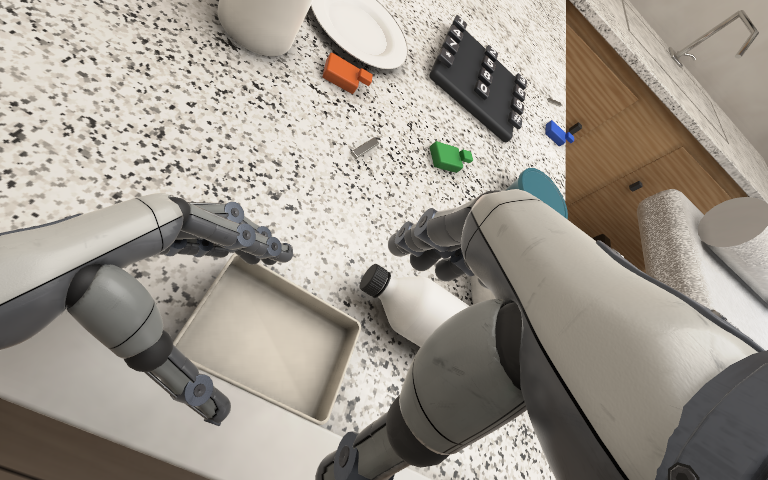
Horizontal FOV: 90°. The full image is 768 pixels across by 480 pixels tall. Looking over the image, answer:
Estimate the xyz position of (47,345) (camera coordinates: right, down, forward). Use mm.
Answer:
(-217, 68, 250)

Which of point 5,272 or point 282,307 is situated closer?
point 5,272

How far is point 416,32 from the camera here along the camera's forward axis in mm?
738

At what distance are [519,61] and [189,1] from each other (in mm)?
771

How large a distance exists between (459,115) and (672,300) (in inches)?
26.56

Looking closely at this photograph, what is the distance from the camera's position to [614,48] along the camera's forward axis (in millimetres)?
1751

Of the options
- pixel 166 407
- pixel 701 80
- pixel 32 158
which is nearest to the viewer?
pixel 166 407

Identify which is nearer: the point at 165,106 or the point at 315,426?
the point at 315,426

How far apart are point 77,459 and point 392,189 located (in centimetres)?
99.8

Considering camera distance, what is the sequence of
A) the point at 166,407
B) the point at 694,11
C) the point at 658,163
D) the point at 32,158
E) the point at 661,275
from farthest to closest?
the point at 694,11 > the point at 658,163 > the point at 661,275 > the point at 32,158 > the point at 166,407

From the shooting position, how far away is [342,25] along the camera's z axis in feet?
1.997

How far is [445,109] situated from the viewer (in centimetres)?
68.5

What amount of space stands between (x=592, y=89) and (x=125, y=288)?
7.384 ft

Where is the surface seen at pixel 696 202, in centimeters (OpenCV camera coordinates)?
(180.9, -21.7, 224.8)

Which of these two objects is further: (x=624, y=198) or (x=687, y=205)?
(x=624, y=198)

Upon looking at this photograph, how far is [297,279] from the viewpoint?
39.8cm

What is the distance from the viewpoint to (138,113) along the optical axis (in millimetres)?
376

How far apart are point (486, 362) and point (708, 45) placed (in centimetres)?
333.0

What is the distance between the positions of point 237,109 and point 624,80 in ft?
6.767

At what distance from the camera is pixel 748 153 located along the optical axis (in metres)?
2.407

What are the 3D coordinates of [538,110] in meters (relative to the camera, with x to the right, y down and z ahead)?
(0.360, -0.302, 0.906)

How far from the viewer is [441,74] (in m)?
0.685

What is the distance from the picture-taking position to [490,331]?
0.094 meters
